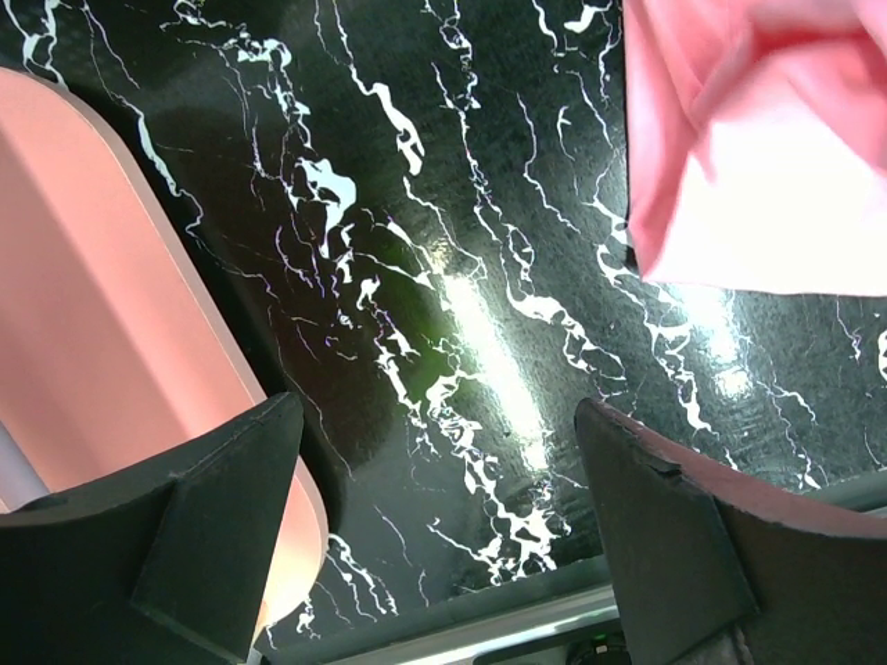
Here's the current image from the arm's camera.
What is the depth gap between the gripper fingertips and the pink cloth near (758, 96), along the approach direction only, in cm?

about 16.3cm

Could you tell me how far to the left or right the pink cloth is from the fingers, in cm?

right 14.5cm

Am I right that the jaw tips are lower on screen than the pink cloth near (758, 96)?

yes

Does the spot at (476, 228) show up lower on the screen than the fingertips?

no

